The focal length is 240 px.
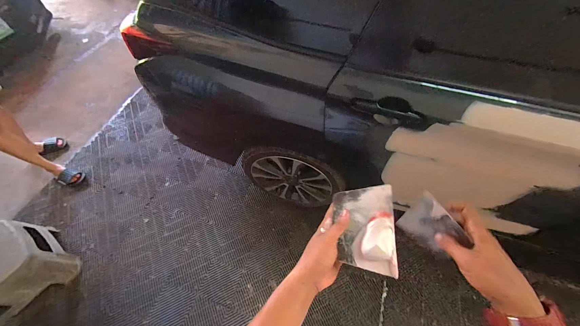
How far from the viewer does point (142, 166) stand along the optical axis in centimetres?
187.8

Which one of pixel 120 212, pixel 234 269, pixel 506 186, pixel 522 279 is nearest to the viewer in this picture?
pixel 522 279

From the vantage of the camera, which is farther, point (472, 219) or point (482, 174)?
point (472, 219)

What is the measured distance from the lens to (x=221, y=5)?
1.237 m

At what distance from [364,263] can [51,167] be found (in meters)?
2.354

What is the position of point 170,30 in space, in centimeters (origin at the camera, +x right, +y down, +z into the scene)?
(-55.8, -62.0, 114.5)

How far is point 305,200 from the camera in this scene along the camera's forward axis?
1.574 metres

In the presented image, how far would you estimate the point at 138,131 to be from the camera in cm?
206.8

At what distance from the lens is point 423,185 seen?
46.14 inches

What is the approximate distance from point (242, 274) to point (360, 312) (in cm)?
69.7

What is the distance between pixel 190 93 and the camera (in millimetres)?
1334

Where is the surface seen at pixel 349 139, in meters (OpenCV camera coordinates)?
(0.266, -0.108, 1.100)

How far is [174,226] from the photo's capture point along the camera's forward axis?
1615 millimetres

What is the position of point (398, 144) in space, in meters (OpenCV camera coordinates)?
(0.422, -0.073, 0.952)

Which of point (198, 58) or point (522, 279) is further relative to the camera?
point (198, 58)

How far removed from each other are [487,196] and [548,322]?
0.993 meters

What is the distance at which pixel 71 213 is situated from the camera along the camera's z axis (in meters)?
1.650

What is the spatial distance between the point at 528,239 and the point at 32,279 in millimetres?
2575

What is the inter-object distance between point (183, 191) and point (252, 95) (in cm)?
93.5

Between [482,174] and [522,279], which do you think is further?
[482,174]

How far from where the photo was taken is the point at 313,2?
1.270 m

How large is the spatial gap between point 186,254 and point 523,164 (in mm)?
1736

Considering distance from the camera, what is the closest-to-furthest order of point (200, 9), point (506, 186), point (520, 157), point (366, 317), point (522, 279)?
point (522, 279), point (520, 157), point (506, 186), point (200, 9), point (366, 317)
